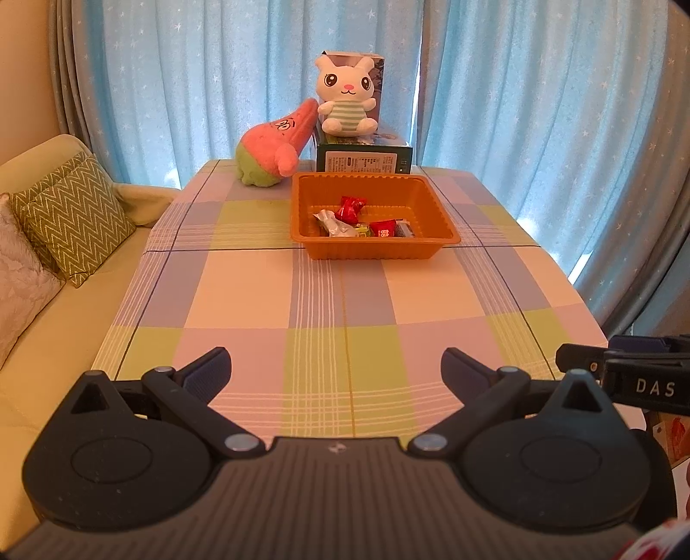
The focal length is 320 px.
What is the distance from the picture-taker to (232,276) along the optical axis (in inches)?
19.22

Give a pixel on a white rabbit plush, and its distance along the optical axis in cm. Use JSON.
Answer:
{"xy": [345, 99], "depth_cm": 58.8}

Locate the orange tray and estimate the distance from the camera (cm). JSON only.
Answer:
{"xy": [301, 232], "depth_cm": 50.3}

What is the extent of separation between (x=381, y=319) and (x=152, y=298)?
0.344m

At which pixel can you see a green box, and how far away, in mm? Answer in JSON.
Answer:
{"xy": [365, 159], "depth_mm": 640}

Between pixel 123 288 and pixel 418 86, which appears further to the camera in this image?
pixel 123 288

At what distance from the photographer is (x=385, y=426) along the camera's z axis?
1.052 feet

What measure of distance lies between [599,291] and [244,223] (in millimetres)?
1436

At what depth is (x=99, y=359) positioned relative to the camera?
0.339m

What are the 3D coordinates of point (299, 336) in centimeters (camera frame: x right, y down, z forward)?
(-4.8, 8.2, 41.1)

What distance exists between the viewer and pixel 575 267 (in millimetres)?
1039

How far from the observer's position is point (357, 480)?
0.049 meters

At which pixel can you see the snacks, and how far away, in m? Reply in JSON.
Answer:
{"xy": [351, 210], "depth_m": 0.587}

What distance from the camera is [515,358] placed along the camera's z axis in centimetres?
39.2

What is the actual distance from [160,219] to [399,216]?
19.47 inches

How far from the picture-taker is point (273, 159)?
661 millimetres

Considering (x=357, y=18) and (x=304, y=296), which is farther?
(x=357, y=18)

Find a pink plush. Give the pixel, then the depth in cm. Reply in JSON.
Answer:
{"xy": [271, 150], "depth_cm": 66.1}

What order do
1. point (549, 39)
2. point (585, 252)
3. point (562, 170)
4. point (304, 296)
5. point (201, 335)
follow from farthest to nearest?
1. point (585, 252)
2. point (562, 170)
3. point (549, 39)
4. point (304, 296)
5. point (201, 335)

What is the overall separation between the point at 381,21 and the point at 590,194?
0.873 meters

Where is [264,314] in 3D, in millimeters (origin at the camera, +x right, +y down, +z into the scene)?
(-100, 58, 436)

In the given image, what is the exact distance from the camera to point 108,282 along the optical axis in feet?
2.920

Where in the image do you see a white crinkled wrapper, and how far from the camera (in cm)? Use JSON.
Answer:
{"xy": [334, 224], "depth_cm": 55.8}
